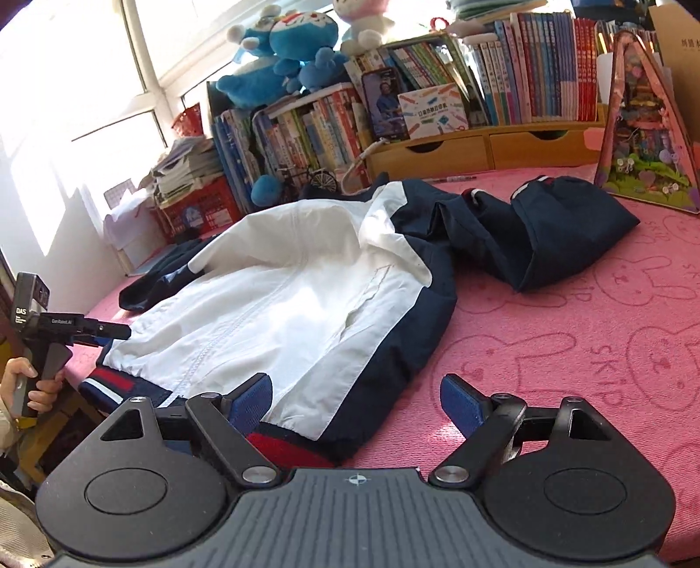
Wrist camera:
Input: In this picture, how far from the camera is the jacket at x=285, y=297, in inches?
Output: 13.3
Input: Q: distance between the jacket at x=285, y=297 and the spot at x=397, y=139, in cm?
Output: 44.6
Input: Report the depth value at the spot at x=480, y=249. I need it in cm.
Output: 25.9
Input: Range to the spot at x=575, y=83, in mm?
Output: 402
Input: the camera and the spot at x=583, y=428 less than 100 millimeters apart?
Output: yes
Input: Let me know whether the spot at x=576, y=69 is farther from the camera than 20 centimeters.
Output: yes
